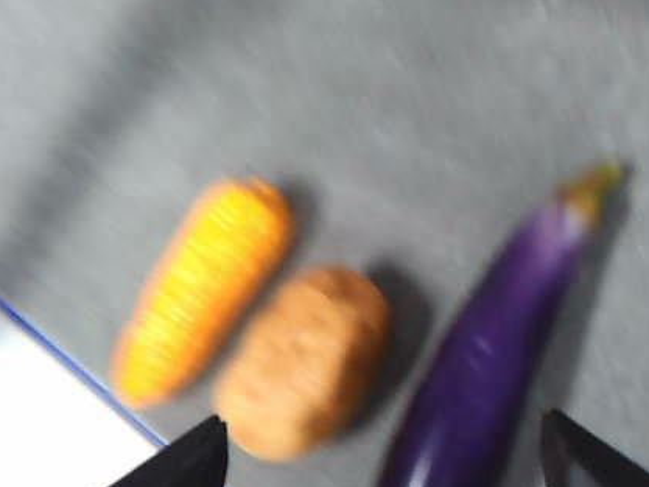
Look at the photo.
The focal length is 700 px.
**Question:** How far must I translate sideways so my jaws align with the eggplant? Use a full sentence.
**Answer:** The lateral offset of the eggplant from the gripper fingertips is 3.8 centimeters right.

